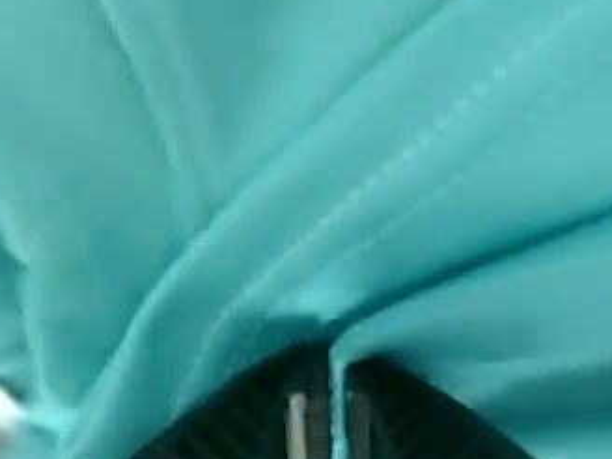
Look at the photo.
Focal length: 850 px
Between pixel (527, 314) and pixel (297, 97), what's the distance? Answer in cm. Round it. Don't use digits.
Five centimetres.
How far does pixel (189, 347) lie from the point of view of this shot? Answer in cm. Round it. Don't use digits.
Thirteen centimetres.
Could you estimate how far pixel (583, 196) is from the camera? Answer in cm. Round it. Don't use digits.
Twelve centimetres.
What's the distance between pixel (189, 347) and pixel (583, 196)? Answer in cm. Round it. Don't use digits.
Six centimetres.
